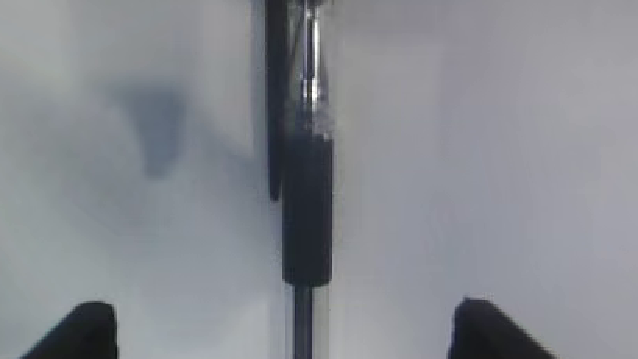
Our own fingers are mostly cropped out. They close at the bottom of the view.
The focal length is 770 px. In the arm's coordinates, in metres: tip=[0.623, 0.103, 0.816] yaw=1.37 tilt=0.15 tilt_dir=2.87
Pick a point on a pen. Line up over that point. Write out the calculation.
Pen: pixel (304, 211)
Spot straight below the gripper: (280, 268)
Offset right in the image ≈ 0.004 m
Offset up in the image ≈ 0.013 m
Image right, in the arm's axes = (cos(yaw), sin(yaw)) = (cos(1.37), sin(1.37)) = (0.199, 0.980)
Image up, in the arm's axes = (-sin(yaw), cos(yaw)) = (-0.980, 0.199)
Move = offset right · image right + offset up · image up = 0.004 · (0.199, 0.980) + 0.013 · (-0.980, 0.199) = (-0.012, 0.007) m
New position = tip + move = (0.623, 0.103) + (-0.012, 0.007) = (0.611, 0.110) m
Length of the move = √((-0.012)² + 0.007²) = 0.014 m
Lined up before the move (within 0.02 m)? 0.014 < 0.02, so yes
